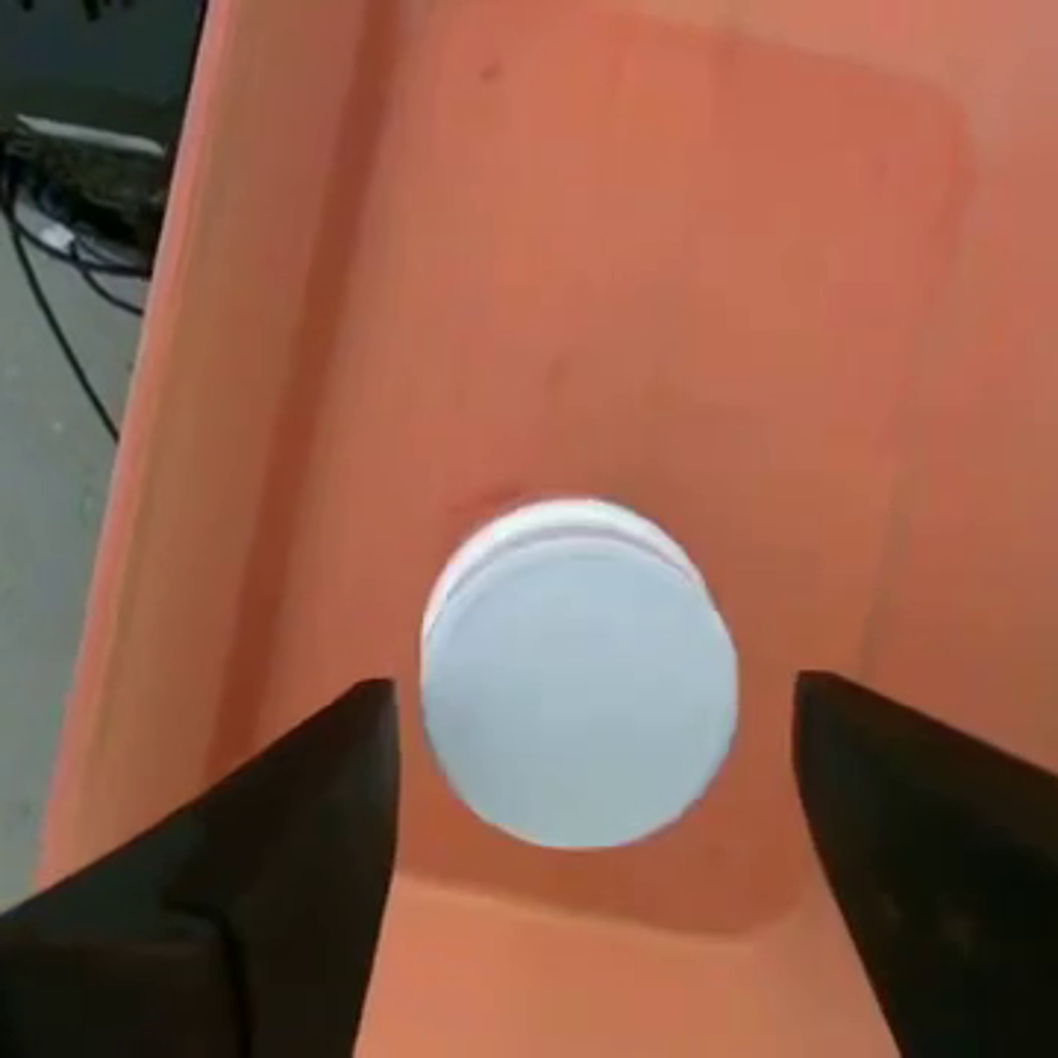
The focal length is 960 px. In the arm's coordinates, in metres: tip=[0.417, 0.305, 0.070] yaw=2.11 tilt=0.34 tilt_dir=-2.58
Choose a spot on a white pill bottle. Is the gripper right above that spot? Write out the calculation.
White pill bottle: pixel (580, 674)
Spot straight below the gripper: (589, 706)
Gap right in the picture: about -0.002 m
Gap up in the picture: about 0.005 m
Picture right, in the arm's axes = (cos(yaw), sin(yaw)) = (cos(2.11), sin(2.11)) = (-0.513, 0.858)
Picture up, in the arm's axes = (-sin(yaw), cos(yaw)) = (-0.858, -0.513)
Move = gap right * picture right + gap up * picture up = -0.002 * (-0.513, 0.858) + 0.005 * (-0.858, -0.513) = (-0.003, -0.004) m
Goal = tip + move = (0.417, 0.305) + (-0.003, -0.004) = (0.414, 0.301) m
Length of the move = sqrt((-0.003)^2 + (-0.004)^2) = 0.005 m
Lined up (within 0.02 m)? 0.005 < 0.02, so yes
